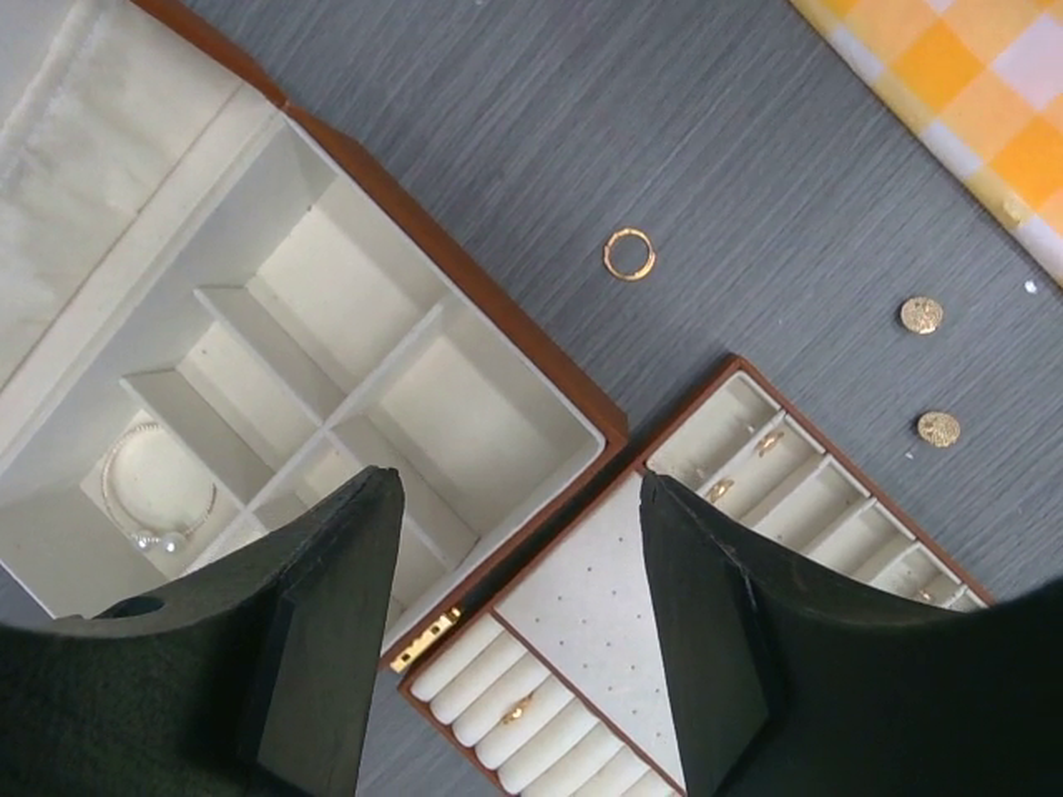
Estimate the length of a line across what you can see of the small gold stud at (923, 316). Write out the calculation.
True span ~ 1.6 cm
Opposite edges: (901, 316), (942, 316)
Span in the image = 942 - 901 = 41 px
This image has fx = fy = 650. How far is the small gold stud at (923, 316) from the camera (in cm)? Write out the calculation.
Distance from the camera = focal length * true span / span in the image = 650 * 1.6 / 41 = 25.4 cm
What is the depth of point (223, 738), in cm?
6.4
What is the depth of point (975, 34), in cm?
24.3
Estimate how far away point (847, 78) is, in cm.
25.6
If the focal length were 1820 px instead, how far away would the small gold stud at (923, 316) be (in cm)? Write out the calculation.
Distance from the camera = focal length * true span / span in the image = 1820 * 1.6 / 41 = 71.0 cm
